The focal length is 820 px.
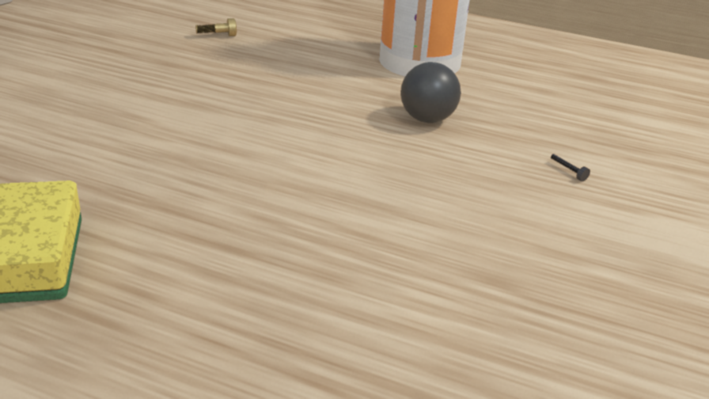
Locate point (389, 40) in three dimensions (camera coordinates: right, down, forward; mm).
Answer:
(28, -125, 643)

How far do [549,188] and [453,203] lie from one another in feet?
0.220

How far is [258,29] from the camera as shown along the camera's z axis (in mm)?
713

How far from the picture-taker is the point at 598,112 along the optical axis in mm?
612

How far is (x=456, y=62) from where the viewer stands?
652 millimetres

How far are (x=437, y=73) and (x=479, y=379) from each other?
249 millimetres

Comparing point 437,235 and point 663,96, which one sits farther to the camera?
point 663,96

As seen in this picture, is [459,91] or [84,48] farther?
[84,48]

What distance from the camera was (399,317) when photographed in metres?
0.410

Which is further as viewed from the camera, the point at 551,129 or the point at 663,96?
the point at 663,96

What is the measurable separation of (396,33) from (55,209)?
31.1 cm

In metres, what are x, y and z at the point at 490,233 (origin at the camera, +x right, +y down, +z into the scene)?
(0.079, 0.020, 0.475)

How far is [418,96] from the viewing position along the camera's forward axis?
559mm

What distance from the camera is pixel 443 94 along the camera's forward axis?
1.828 feet

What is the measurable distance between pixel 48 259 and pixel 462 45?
15.01 inches

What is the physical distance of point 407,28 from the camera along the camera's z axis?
0.626 meters

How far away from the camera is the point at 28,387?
359 millimetres
